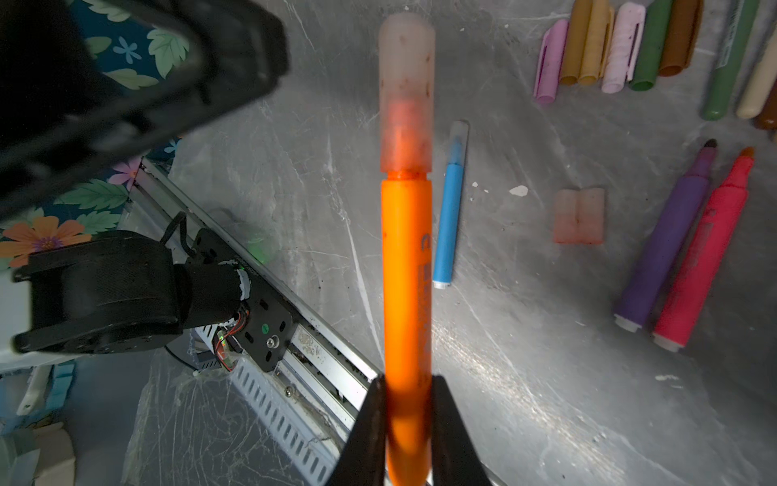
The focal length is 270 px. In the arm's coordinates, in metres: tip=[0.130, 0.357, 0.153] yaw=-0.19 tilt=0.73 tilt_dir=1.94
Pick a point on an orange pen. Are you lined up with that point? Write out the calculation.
Orange pen: pixel (407, 260)
Where the gripper would land if lowered vertically: (477, 323)
Error right in the picture ≈ 0.012 m (measured parallel to the ground, though from here the point appears left of the landing spot)
Error up in the picture ≈ 0.041 m
Picture right, in the arm's axes = (cos(yaw), sin(yaw)) = (cos(-0.19), sin(-0.19)) = (0.982, -0.189)
Picture up, in the arm's axes = (-sin(yaw), cos(yaw)) = (0.189, 0.982)
Move = error right × picture right + error up × picture up = 0.012 × (0.982, -0.189) + 0.041 × (0.189, 0.982) = (0.020, 0.038) m
Goal = tip + move = (0.130, 0.357) + (0.020, 0.038) = (0.150, 0.395) m
Distance to move = √(0.020² + 0.038²) = 0.043 m
Lined up (within 0.02 m)? 0.043 ≥ 0.02, so no
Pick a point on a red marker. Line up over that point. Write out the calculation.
Red marker: pixel (706, 252)
Where the gripper would land if lowered vertically: (477, 323)
Error right in the picture ≈ 0.139 m
Error up in the picture ≈ 0.049 m
Picture right, in the arm's axes = (cos(yaw), sin(yaw)) = (cos(-0.19), sin(-0.19)) = (0.982, -0.189)
Picture up, in the arm's axes = (-sin(yaw), cos(yaw)) = (0.189, 0.982)
Move = error right × picture right + error up × picture up = 0.139 × (0.982, -0.189) + 0.049 × (0.189, 0.982) = (0.146, 0.022) m
Goal = tip + move = (0.130, 0.357) + (0.146, 0.022) = (0.276, 0.379) m
Distance to move = √(0.146² + 0.022²) = 0.148 m
Lined up before the move (within 0.02 m)? 0.148 ≥ 0.02, so no
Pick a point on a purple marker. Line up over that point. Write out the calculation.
Purple marker: pixel (668, 235)
Where the gripper would land if lowered vertically: (477, 323)
Error right in the picture ≈ 0.122 m
Error up in the picture ≈ 0.059 m
Picture right, in the arm's axes = (cos(yaw), sin(yaw)) = (cos(-0.19), sin(-0.19)) = (0.982, -0.189)
Picture up, in the arm's axes = (-sin(yaw), cos(yaw)) = (0.189, 0.982)
Move = error right × picture right + error up × picture up = 0.122 × (0.982, -0.189) + 0.059 × (0.189, 0.982) = (0.131, 0.035) m
Goal = tip + move = (0.130, 0.357) + (0.131, 0.035) = (0.261, 0.392) m
Distance to move = √(0.131² + 0.035²) = 0.136 m
Lined up before the move (within 0.02 m)? 0.136 ≥ 0.02, so no
